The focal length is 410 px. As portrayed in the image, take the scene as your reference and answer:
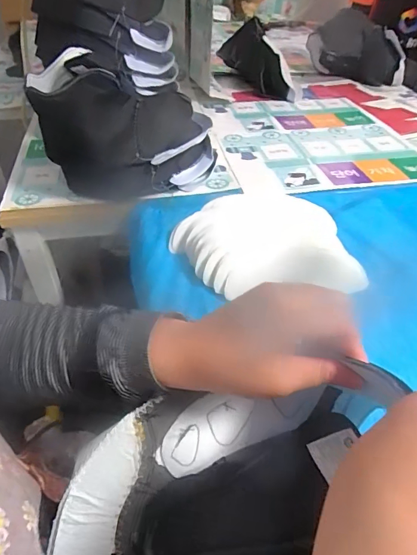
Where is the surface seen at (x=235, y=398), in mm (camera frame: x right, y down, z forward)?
(21, 98, 328)

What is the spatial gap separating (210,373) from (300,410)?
0.358ft

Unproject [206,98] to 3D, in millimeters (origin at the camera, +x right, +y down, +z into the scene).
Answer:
(-5, -452, 1030)

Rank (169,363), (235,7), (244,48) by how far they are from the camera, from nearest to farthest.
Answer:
(169,363) < (244,48) < (235,7)

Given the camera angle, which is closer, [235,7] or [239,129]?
[239,129]

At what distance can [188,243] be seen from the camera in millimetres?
563

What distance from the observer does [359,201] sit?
686 millimetres

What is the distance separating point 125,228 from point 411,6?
5.735 feet

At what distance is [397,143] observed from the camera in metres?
0.88

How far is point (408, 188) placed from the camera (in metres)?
0.72

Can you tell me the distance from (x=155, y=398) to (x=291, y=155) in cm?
65.0

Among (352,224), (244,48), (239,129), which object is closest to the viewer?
(352,224)

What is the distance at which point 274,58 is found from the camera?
103.9 cm

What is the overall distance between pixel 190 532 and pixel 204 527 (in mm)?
10

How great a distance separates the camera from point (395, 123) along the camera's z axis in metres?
1.01

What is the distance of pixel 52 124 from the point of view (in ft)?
1.94

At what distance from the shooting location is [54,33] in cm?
69.5

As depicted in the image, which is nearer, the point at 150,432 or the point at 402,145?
the point at 150,432

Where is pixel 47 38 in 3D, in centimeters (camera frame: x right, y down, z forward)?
(-27.6, -41.0, 69.9)

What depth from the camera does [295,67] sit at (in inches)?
52.30

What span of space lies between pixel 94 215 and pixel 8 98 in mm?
648

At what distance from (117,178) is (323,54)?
0.91 metres

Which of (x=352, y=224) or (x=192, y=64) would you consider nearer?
(x=352, y=224)
